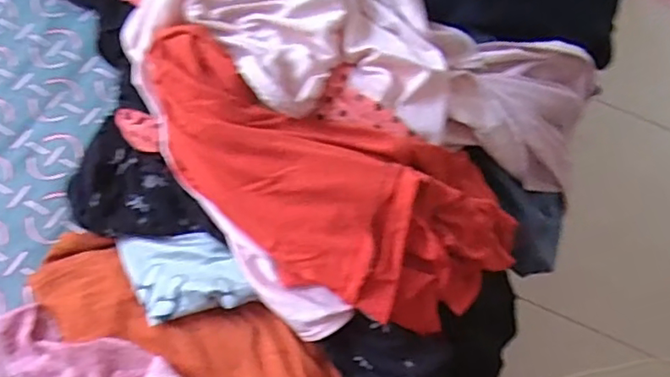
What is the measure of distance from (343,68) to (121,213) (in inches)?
10.65

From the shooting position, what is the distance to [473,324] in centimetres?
62.4

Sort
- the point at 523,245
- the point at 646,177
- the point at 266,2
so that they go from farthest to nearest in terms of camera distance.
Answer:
1. the point at 646,177
2. the point at 523,245
3. the point at 266,2

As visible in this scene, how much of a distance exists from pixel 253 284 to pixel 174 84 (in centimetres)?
20.1

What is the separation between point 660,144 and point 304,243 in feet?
5.297

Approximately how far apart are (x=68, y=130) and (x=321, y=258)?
13.95 inches

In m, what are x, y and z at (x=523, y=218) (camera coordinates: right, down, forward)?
(0.213, 0.034, 0.688)

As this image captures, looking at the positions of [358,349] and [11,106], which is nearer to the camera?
[358,349]

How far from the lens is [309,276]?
1.811ft

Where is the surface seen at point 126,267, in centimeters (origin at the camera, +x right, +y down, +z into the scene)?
(-20.9, 7.9, 61.1)

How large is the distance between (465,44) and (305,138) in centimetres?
22.5

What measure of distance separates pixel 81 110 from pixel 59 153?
0.062m

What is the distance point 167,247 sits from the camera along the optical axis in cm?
61.5

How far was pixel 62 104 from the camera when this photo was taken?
28.12 inches

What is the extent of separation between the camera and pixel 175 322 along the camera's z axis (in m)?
0.590

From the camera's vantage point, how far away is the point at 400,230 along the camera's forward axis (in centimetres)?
54.7

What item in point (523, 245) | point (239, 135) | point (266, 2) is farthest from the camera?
point (523, 245)

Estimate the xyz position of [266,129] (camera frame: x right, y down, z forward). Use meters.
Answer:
(-0.063, -0.054, 0.556)

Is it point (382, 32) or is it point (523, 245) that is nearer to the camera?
point (382, 32)

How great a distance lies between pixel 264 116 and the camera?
1.887 feet

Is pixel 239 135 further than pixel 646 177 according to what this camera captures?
No

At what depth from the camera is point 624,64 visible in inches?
72.36

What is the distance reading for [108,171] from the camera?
0.644 metres
